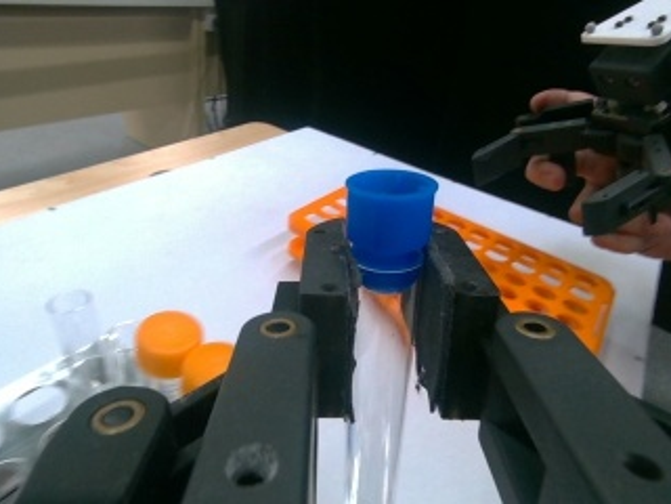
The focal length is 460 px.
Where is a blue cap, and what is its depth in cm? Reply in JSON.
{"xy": [407, 211], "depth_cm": 8.9}
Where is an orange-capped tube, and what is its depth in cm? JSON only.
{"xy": [206, 362], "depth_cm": 13.6}
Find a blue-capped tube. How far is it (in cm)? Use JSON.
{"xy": [378, 395], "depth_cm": 9.8}
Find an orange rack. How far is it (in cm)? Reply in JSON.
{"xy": [546, 286], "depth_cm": 33.8}
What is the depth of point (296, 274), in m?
0.391
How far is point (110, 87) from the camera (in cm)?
157.3
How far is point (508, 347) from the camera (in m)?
0.068
